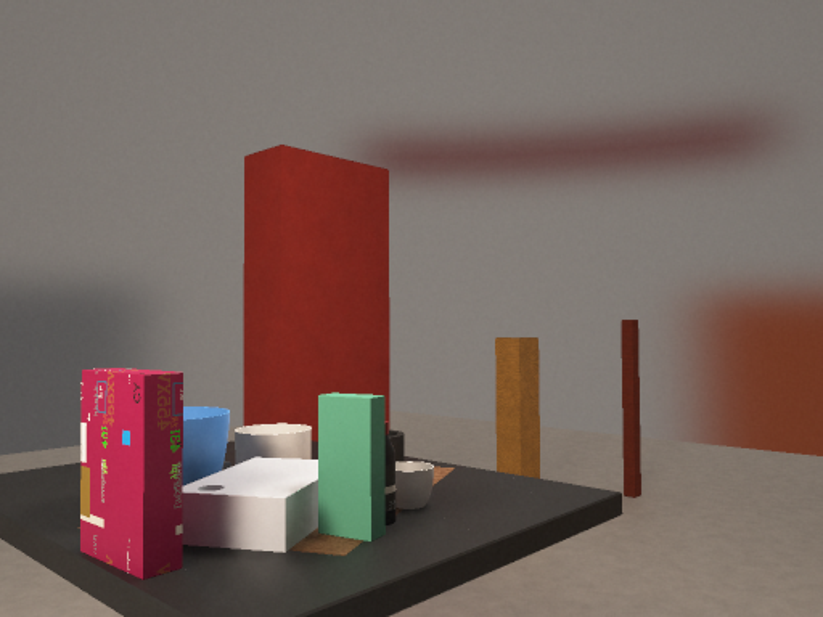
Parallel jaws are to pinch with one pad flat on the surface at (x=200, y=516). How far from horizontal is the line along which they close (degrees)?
roughly 0 degrees

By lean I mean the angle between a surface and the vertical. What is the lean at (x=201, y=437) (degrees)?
roughly 6 degrees

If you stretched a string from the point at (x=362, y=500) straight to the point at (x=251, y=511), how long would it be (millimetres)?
roughly 107 millimeters

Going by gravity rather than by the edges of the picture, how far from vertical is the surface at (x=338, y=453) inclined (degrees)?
roughly 0 degrees

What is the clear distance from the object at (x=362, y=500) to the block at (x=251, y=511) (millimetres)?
roughly 9 millimeters

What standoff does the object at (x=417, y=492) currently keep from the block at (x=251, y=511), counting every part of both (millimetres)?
roughly 44 millimeters

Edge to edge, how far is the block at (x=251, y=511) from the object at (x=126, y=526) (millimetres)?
roughly 30 millimeters

